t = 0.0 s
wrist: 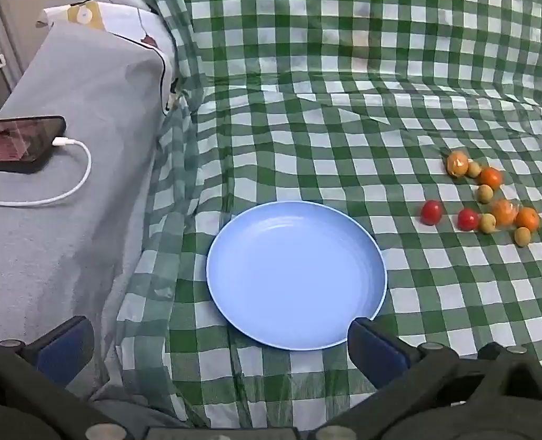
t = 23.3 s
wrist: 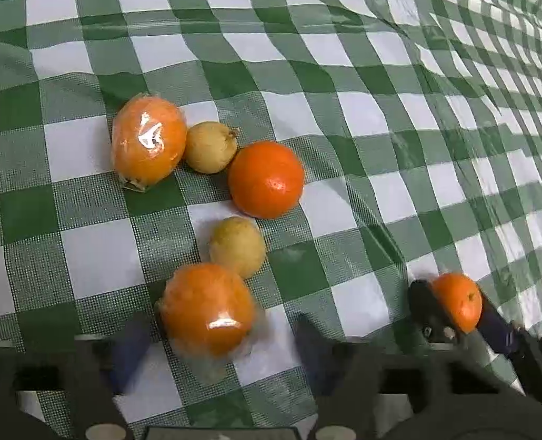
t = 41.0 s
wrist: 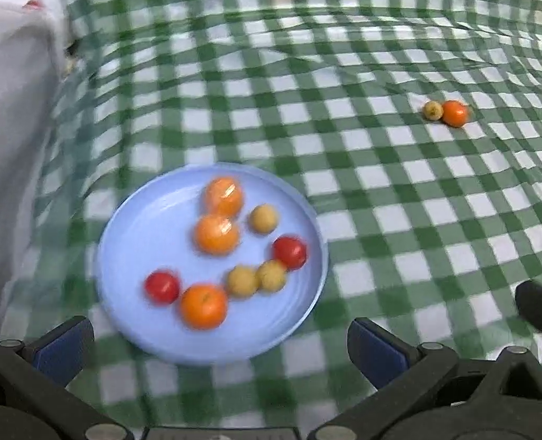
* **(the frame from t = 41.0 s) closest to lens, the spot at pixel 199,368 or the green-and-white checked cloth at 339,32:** spot at pixel 199,368
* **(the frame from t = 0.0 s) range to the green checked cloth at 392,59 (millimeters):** 734
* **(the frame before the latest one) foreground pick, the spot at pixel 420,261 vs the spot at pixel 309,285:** spot at pixel 309,285
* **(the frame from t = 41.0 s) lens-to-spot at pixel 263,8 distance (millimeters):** 607
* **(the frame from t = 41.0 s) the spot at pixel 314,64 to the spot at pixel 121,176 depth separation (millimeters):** 139
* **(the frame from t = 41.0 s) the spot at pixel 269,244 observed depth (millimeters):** 360
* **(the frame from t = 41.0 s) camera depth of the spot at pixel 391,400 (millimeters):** 71
